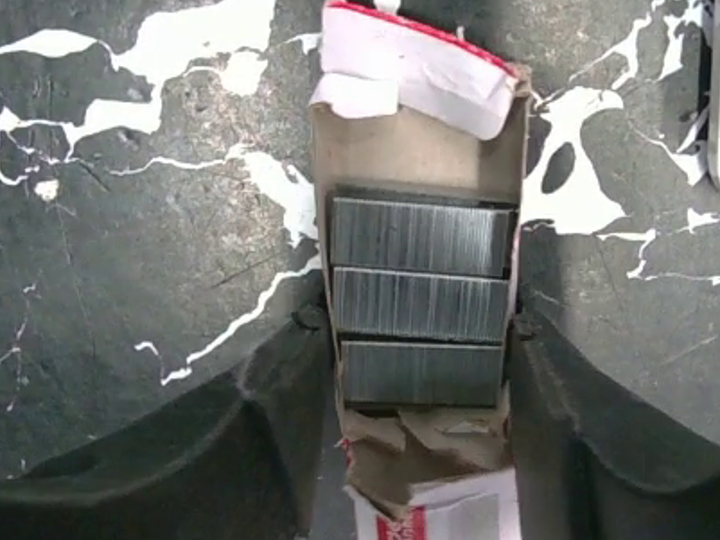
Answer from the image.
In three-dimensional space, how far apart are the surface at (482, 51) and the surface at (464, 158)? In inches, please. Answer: 0.8 inches
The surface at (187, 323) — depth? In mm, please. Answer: 158 millimeters
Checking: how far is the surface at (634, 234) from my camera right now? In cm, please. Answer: 14.3 centimeters
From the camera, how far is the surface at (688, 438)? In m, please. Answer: 0.079 meters
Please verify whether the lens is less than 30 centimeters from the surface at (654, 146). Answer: yes
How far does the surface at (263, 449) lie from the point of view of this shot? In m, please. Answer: 0.095 meters
